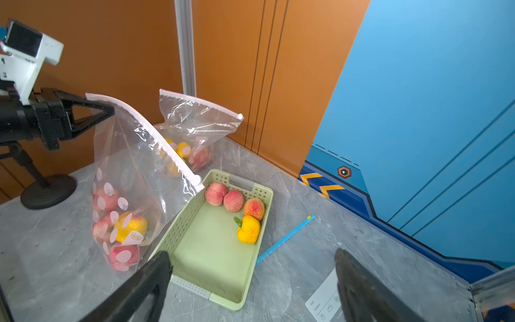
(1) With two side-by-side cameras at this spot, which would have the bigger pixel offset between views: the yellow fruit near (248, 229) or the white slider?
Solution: The white slider
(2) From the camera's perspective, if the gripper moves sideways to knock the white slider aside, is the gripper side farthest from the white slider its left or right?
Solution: Right
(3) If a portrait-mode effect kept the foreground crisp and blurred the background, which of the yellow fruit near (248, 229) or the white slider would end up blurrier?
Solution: The yellow fruit
